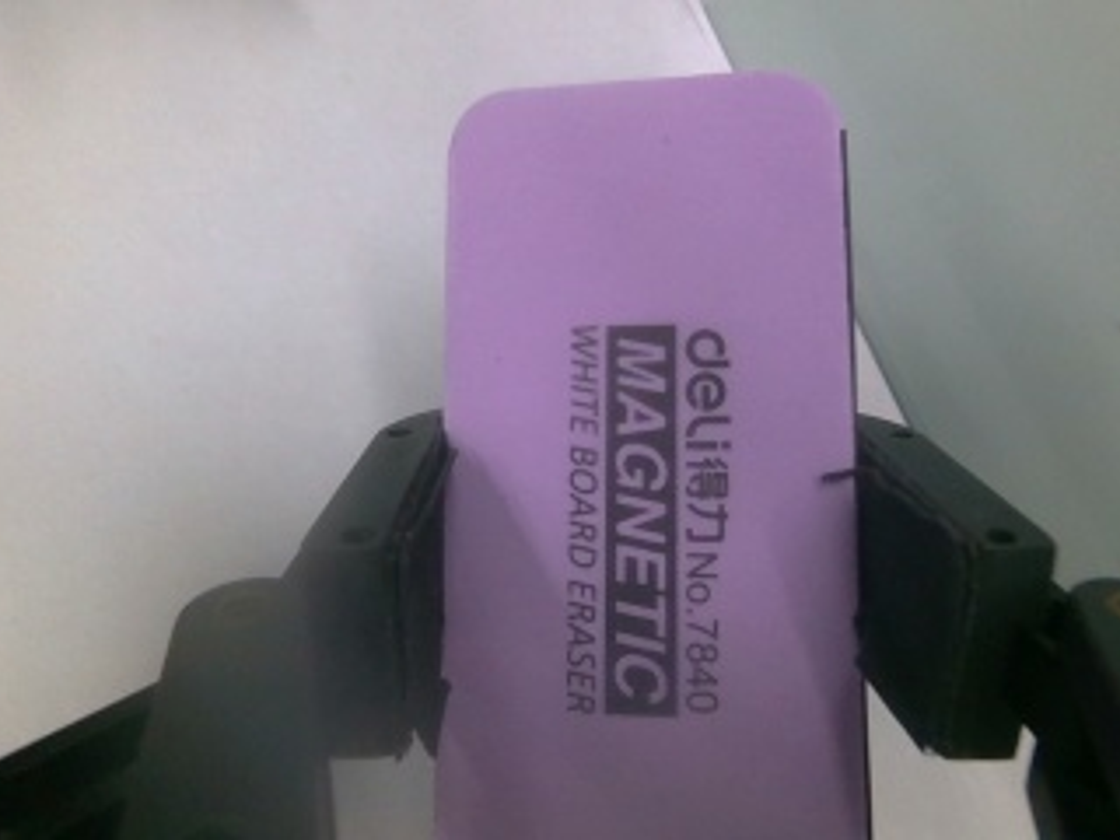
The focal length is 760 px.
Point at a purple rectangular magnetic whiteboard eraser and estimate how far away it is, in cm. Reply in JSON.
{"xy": [652, 712], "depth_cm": 7.5}
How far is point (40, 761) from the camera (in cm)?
5.7
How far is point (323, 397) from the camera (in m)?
0.157
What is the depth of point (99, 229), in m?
0.168
